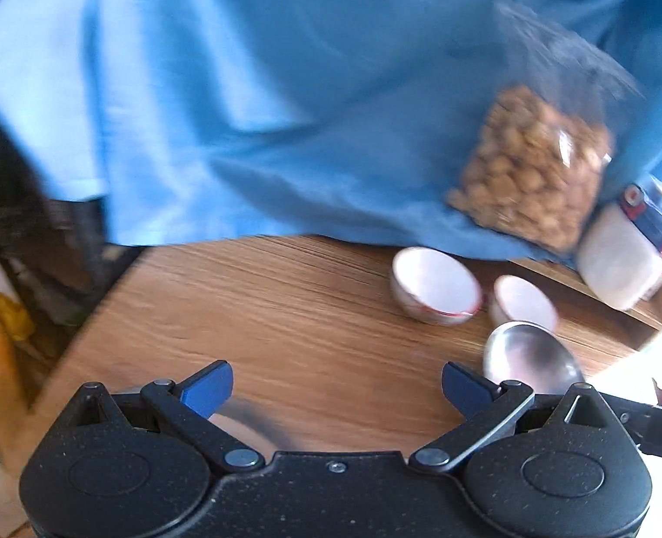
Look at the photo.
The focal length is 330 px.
Distance, the spot at pixel 408,163 to the spot at pixel 311,400? In centimeters, please.
25.5
How distant is the spot at pixel 101,391 from the spot at pixel 286,310? In centimeters, please.
20.8
Between the spot at pixel 311,400 and the spot at pixel 101,391, which is nearer the lens?
spot at pixel 101,391
